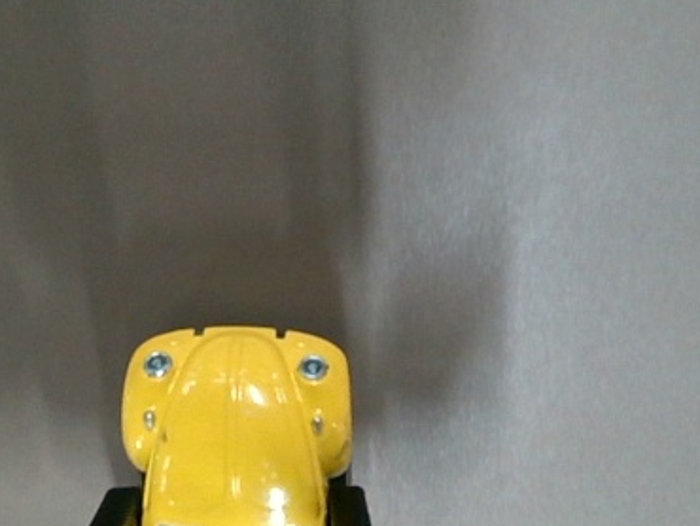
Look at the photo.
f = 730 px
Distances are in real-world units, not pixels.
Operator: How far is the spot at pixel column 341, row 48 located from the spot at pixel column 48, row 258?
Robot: About 7.7 centimeters
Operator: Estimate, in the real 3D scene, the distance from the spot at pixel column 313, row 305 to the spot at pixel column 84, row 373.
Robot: About 5.5 centimeters
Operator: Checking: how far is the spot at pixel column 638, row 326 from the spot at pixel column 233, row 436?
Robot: About 8.9 centimeters
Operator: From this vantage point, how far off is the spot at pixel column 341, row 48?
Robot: About 14.6 centimeters
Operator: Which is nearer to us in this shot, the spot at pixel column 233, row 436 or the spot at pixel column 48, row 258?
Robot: The spot at pixel column 233, row 436
